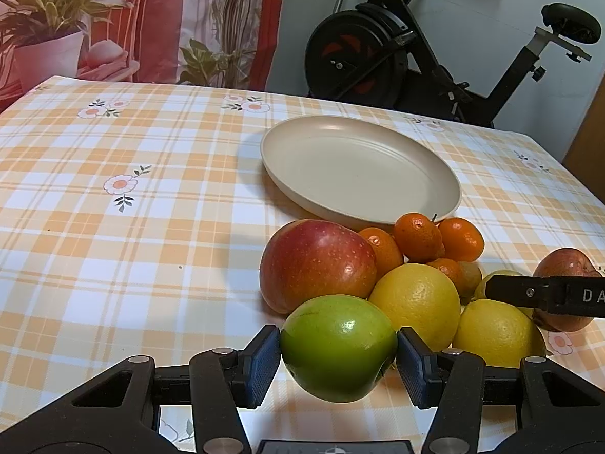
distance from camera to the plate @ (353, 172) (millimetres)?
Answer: 378 millimetres
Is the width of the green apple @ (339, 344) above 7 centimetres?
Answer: No
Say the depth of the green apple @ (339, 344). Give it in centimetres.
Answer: 12.9 centimetres
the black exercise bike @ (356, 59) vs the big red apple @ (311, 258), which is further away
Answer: The black exercise bike
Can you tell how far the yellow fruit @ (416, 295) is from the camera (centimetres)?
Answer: 20.4 centimetres
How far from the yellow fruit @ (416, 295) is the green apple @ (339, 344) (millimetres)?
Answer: 87 millimetres
